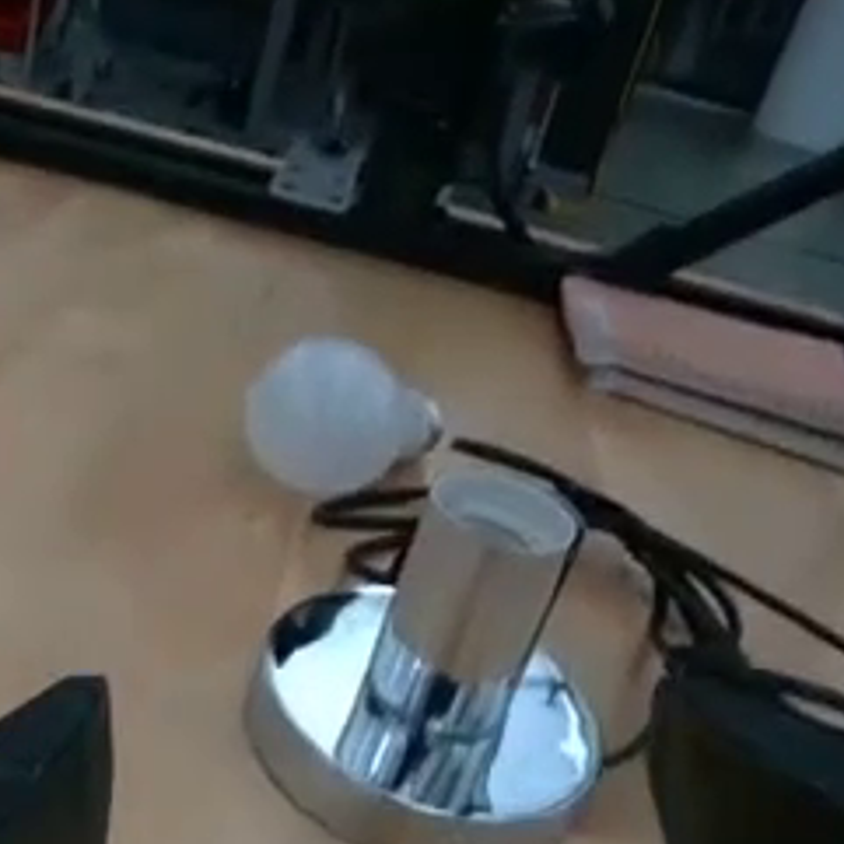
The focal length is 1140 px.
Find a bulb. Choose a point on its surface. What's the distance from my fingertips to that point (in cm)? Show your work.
Where the fingertips would meet: pixel (380, 723), depth ≈ 11.0 cm
Bulb: pixel (341, 422), depth ≈ 41.0 cm
Forward = object depth - fingertip depth = 41.0 - 11.0 = 30.0 cm
Right of the fingertips ≈ 1.4 cm
Down from the fingertips ≈ -5.6 cm
Total distance = √(forward² + right² + down²) = √(30.0² + 1.4² + (-5.6)²) = 30.6 cm
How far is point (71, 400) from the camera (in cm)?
45.2
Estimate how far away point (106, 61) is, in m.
3.602
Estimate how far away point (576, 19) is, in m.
0.606
